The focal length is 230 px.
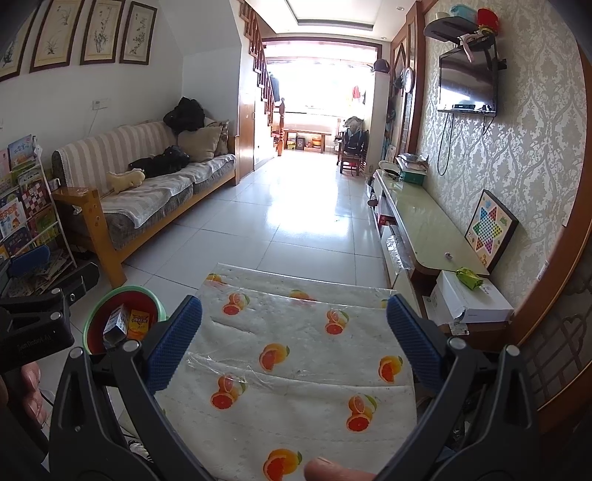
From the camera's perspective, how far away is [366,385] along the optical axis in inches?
13.74

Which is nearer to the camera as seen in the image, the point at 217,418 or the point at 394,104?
the point at 217,418

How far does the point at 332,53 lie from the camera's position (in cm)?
306.7

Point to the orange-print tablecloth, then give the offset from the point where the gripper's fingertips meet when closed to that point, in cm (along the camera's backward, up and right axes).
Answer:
(296,370), offset (-25.4, -23.2, 0.3)

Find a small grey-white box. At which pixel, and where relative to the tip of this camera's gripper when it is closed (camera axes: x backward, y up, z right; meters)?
[117, 320], offset (-0.234, -0.161, -0.396)

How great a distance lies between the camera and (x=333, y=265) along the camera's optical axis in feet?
4.600

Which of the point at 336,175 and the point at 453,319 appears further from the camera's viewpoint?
the point at 336,175

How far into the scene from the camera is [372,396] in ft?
1.074

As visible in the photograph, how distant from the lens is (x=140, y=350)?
0.063 meters

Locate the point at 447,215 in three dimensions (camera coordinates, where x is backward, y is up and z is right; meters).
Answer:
(-1.276, 0.112, 1.022)

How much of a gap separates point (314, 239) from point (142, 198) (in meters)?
1.226

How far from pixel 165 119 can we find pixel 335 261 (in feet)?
7.057

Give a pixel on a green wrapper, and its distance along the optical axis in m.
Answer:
(469,278), 0.653 m

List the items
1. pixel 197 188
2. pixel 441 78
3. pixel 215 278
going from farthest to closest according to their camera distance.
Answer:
pixel 197 188 → pixel 441 78 → pixel 215 278

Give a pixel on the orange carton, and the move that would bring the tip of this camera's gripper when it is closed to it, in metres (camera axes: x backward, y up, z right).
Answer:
(139,324), offset (-0.309, -0.195, -0.390)

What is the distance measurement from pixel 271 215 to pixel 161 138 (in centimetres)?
134.5

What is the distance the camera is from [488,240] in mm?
764

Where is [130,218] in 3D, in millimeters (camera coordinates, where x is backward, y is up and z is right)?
(-1036, 77, -924)

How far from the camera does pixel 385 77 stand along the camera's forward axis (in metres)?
2.499

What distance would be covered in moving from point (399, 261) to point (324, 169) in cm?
271.6

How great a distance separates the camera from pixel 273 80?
3329mm
